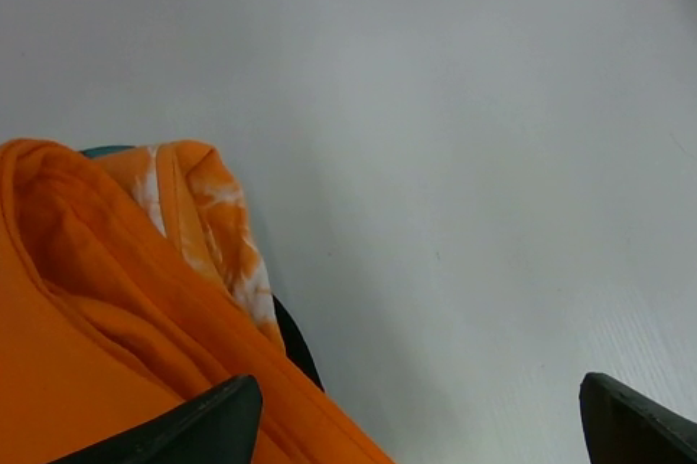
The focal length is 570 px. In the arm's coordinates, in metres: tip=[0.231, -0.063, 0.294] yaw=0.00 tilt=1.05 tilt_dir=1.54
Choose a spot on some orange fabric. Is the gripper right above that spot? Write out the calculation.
Orange fabric: pixel (84, 327)
Where the gripper would land: (409, 404)
Error right in the image ≈ -0.139 m
Error up in the image ≈ 0.029 m
Image right, in the arm's axes = (cos(yaw), sin(yaw)) = (cos(0.00), sin(0.00)) = (1.000, 0.000)
Image up, in the arm's axes = (-sin(yaw), cos(yaw)) = (0.000, 1.000)
Move = error right · image right + error up · image up = -0.139 · (1.000, 0.000) + 0.029 · (0.000, 1.000) = (-0.139, 0.029) m
Target = tip + move = (0.231, -0.063) + (-0.139, 0.029) = (0.092, -0.034) m
Length of the move = √((-0.139)² + 0.029²) = 0.142 m
Lined up (within 0.02 m)? 0.142 ≥ 0.02, so no
